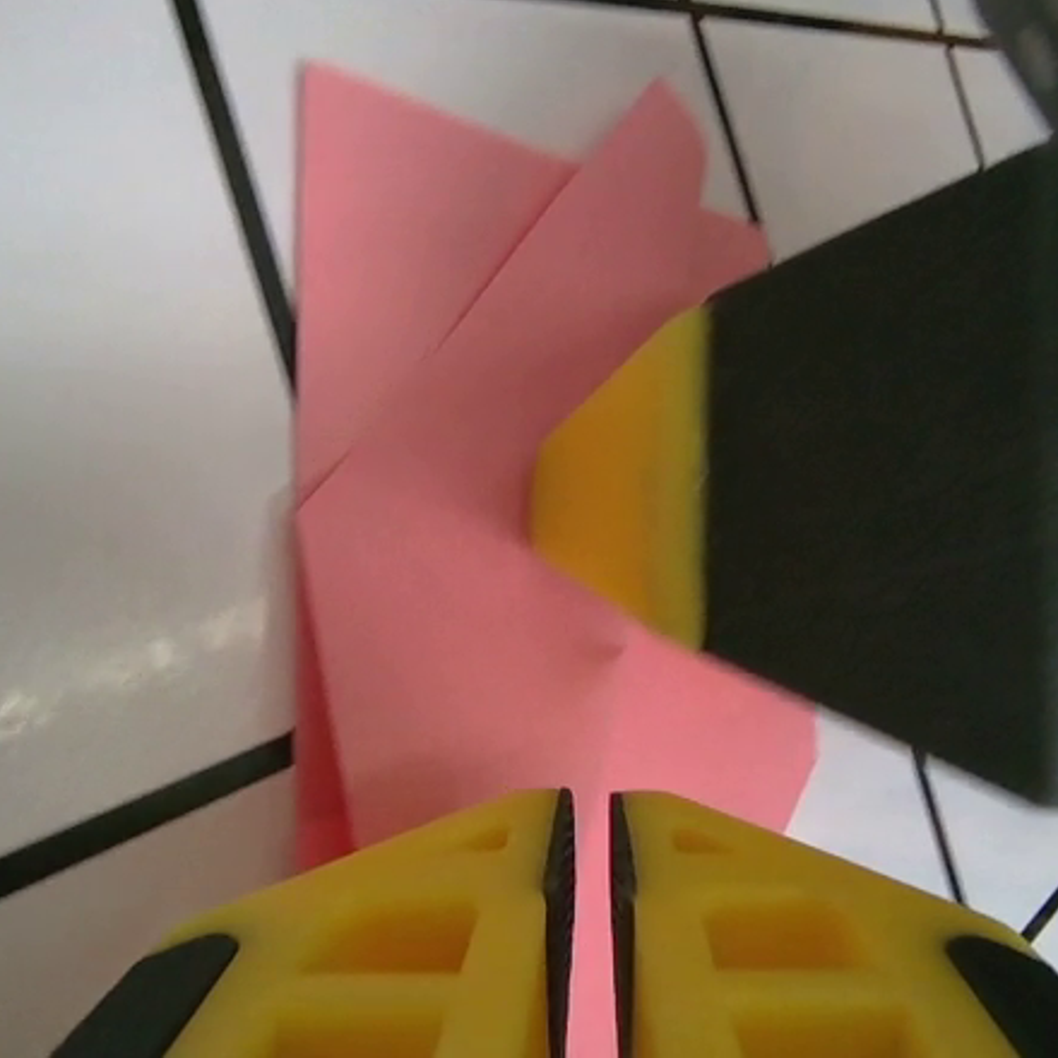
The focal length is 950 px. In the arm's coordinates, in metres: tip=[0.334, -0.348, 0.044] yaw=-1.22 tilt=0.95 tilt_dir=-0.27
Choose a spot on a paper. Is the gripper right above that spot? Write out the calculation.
Paper: pixel (446, 628)
Going straight down, the gripper lands at: (420, 812)
Offset right in the picture ~ 0.003 m
Offset up in the picture ~ 0.022 m
Picture right, in the arm's axes = (cos(yaw), sin(yaw)) = (cos(-1.22), sin(-1.22)) = (0.344, -0.939)
Picture up, in the arm's axes = (-sin(yaw), cos(yaw)) = (0.939, 0.344)
Move = offset right * picture right + offset up * picture up = 0.003 * (0.344, -0.939) + 0.022 * (0.939, 0.344) = (0.022, 0.005) m
New position = tip + move = (0.334, -0.348) + (0.022, 0.005) = (0.356, -0.343) m
Distance to move = sqrt(0.022**2 + 0.005**2) = 0.023 m
Lined up (within 0.02 m)? 0.023 >= 0.02, so no
